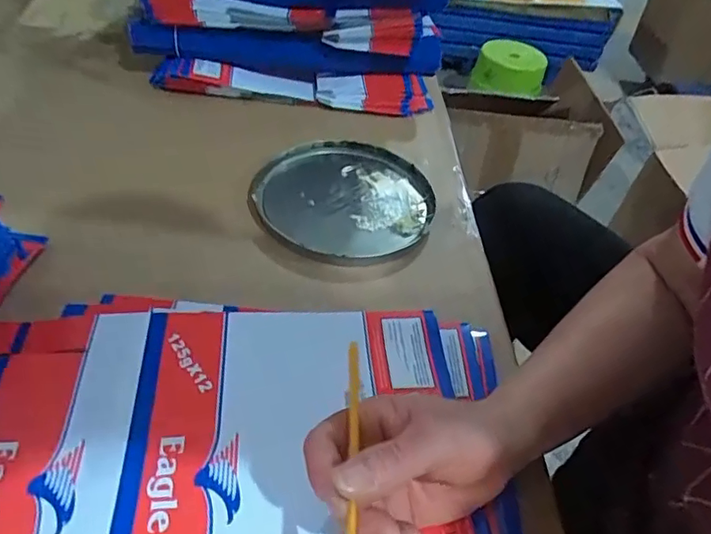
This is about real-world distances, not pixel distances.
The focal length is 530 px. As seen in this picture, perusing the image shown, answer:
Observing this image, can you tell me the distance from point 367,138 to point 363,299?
0.296 metres

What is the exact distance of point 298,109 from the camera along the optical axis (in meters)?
0.622

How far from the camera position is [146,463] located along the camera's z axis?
1.017ft

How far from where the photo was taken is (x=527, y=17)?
227.3 centimetres

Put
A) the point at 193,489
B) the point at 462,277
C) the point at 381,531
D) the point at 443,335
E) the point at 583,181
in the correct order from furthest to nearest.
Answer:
the point at 583,181
the point at 462,277
the point at 443,335
the point at 193,489
the point at 381,531

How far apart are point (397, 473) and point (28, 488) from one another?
0.677 feet

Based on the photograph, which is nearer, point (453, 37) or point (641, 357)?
point (641, 357)

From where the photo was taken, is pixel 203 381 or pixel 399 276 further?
pixel 399 276

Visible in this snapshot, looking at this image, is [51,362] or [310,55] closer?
[51,362]

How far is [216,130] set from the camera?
0.648 m

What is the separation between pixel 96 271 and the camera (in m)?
0.422

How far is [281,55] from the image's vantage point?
60.4 cm

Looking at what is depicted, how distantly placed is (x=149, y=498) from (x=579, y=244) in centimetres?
45.1

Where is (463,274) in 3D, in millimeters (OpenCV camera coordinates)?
(92, 7, 455)

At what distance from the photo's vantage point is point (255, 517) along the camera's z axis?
11.61 inches

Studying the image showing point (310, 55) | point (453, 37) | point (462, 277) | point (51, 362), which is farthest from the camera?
point (453, 37)

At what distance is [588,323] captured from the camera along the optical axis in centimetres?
35.9

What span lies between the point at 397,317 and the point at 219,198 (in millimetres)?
429

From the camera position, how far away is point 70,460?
305mm

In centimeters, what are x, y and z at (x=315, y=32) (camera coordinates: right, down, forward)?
(-4.5, -26.1, 59.4)

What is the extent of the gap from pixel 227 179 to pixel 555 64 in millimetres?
1849

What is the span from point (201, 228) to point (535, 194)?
334mm

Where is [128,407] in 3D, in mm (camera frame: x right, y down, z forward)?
(-140, 87, 331)
